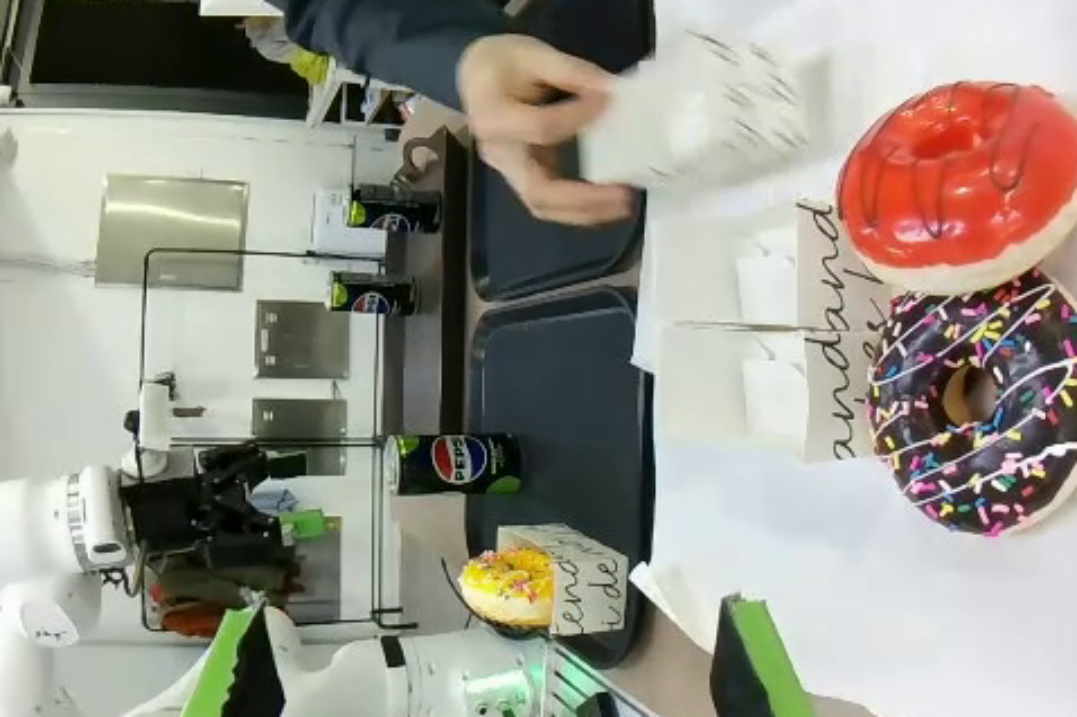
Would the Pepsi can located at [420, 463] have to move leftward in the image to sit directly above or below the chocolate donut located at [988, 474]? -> No
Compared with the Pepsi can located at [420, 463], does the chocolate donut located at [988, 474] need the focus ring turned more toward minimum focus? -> Yes
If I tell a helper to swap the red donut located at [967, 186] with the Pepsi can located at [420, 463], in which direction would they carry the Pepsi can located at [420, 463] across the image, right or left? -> Right
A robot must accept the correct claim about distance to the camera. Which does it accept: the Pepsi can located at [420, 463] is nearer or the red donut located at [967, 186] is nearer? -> The red donut is nearer
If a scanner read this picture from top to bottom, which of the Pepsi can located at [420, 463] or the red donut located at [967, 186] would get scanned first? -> The red donut
